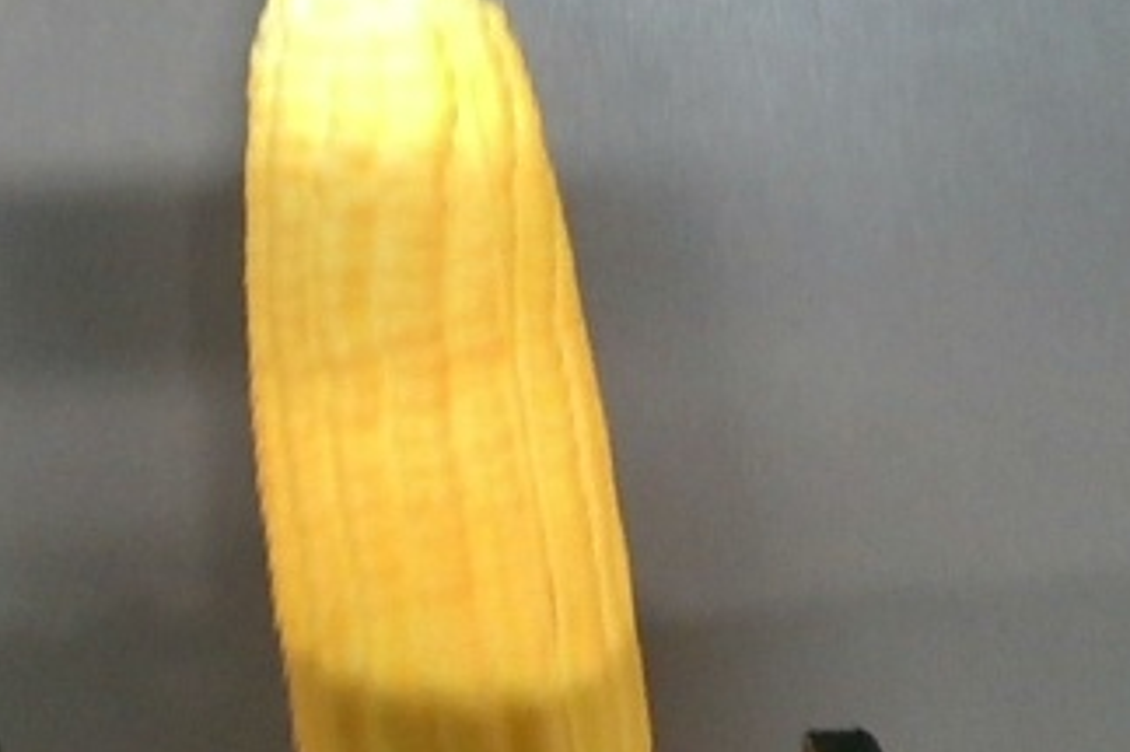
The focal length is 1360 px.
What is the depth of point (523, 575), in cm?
16.3
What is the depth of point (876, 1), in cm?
19.0
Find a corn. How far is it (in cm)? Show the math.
Location: (456, 617)
Opposite edges: (259, 467), (602, 421)
Apparent size = sqrt((602 - 259)^2 + (467 - 421)^2) = 346 px
Actual size ≈ 4.3 cm
Depth = focal length * actual size / apparent size = 1360 * 4.3 / 346 = 16.9 cm
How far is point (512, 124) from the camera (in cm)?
16.5
